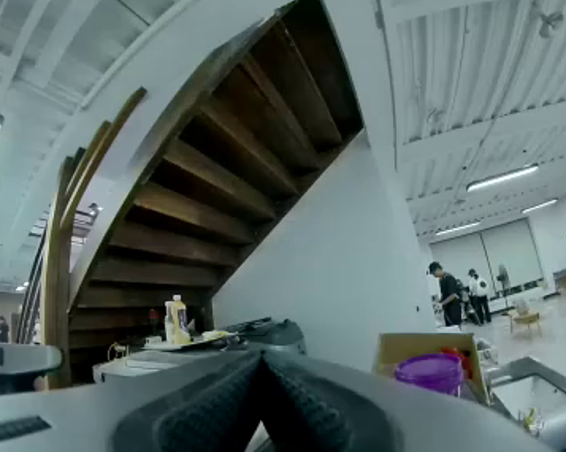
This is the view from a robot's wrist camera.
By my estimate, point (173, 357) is seventy-six centimetres from the camera.
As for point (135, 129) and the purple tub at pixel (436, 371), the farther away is point (135, 129).
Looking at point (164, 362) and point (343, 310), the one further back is point (343, 310).
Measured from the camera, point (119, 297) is one hundred forty-seven centimetres away.
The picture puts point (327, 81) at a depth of one hundred fifty-one centimetres.
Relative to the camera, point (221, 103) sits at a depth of one hundred sixteen centimetres.
